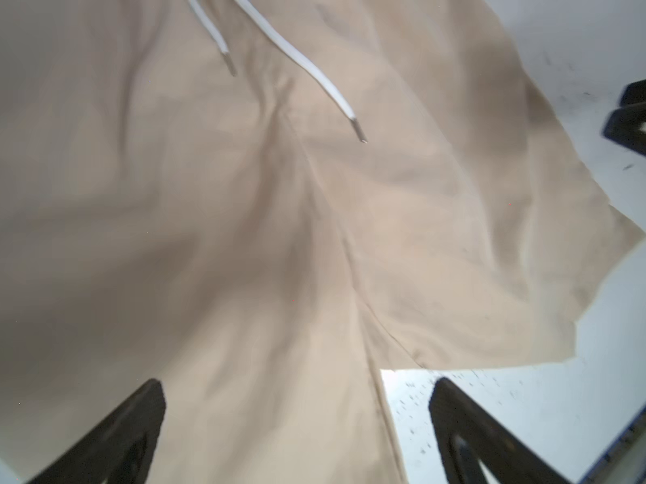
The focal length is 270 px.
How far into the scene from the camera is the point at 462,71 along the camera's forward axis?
27.9 cm

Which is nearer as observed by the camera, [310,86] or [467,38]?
[310,86]

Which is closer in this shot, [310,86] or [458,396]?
[458,396]

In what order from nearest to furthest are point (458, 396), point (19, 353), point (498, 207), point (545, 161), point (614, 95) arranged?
point (458, 396), point (19, 353), point (498, 207), point (545, 161), point (614, 95)

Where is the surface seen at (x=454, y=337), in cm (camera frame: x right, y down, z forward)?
(11.1, 7.6, 24.8)

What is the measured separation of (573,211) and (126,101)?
0.42 metres

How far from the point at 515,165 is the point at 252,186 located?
0.849ft

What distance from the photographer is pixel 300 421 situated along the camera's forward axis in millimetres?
199

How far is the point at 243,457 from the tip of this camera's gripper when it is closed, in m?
0.13

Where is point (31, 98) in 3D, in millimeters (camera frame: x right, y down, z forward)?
(-199, -92, 164)

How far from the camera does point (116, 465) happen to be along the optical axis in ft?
0.23

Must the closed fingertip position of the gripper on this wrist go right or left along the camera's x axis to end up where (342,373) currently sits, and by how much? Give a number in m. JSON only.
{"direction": "right", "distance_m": 0.024}

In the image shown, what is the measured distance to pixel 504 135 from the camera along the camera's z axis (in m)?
0.29

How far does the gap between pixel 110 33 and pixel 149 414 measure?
241 millimetres

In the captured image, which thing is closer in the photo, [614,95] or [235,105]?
[235,105]

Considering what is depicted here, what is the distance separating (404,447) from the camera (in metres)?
0.23

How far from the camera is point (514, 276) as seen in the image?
0.27 metres

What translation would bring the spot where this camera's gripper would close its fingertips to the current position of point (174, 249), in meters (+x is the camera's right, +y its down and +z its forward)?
(-0.095, -0.044, 0.089)

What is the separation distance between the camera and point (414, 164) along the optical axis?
0.815 ft

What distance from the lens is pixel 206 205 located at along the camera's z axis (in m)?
0.19

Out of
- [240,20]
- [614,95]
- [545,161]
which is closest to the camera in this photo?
[240,20]

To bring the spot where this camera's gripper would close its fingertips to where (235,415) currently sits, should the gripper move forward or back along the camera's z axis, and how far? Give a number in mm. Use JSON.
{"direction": "forward", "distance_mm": 90}

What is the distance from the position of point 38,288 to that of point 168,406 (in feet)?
0.36

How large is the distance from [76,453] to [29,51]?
0.812 ft

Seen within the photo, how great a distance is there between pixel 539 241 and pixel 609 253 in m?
0.09

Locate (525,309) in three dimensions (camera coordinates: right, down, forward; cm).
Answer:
(18.5, 5.8, 27.5)

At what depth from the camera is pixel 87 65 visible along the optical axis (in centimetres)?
17.6
